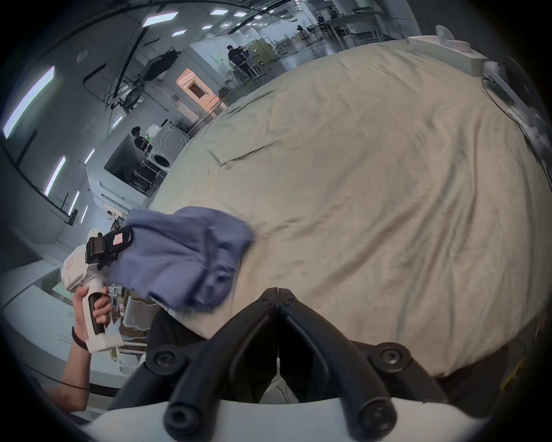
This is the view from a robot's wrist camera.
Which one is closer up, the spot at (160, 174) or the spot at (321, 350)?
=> the spot at (321, 350)
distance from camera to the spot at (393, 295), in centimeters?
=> 11.2 cm
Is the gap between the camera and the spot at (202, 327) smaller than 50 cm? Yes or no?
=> yes
